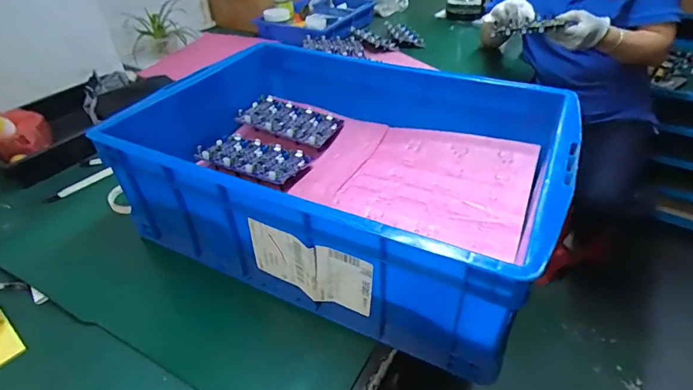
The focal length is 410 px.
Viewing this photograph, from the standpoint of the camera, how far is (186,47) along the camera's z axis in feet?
4.34

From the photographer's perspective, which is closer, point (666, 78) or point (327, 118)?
point (327, 118)

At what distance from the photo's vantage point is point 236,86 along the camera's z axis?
0.79 m

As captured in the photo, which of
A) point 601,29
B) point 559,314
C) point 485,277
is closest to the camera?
point 485,277

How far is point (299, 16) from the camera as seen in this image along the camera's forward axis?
59.95 inches

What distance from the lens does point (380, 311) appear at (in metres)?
0.51

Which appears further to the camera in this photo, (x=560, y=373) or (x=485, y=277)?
(x=560, y=373)

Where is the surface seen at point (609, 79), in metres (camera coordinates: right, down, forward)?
(0.767, -0.336, 1.187)

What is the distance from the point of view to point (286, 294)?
0.58 metres

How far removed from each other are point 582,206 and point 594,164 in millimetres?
144

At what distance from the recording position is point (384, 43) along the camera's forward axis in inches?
52.89

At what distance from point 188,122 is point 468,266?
0.56m

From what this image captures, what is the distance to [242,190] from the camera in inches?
18.75

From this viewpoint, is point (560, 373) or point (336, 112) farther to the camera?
point (560, 373)

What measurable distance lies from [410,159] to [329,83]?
0.24 meters

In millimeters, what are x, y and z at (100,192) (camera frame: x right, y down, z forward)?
(-475, -6, 798)

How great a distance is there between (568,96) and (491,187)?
0.576 ft

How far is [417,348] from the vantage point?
0.50 meters

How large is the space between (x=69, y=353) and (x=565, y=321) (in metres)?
1.30

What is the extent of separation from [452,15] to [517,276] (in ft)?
4.85

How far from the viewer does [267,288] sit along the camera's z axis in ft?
1.95

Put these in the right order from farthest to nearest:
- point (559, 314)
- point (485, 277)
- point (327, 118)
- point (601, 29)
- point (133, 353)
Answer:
point (559, 314) → point (601, 29) → point (327, 118) → point (133, 353) → point (485, 277)

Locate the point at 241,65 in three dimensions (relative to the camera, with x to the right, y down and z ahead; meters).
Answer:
(-0.203, -0.252, 0.798)
